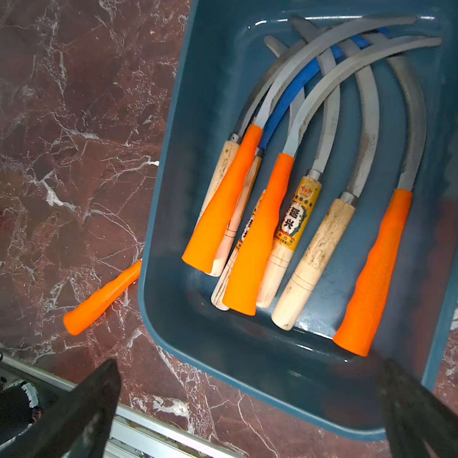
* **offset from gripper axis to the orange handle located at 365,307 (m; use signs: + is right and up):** 0.107, -0.078
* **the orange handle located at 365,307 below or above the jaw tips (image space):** above
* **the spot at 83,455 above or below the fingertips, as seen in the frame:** below
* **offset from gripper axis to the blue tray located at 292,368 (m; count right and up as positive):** 0.042, -0.130
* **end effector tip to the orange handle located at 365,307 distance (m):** 0.175
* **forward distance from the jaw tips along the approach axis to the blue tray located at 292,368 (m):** 0.097
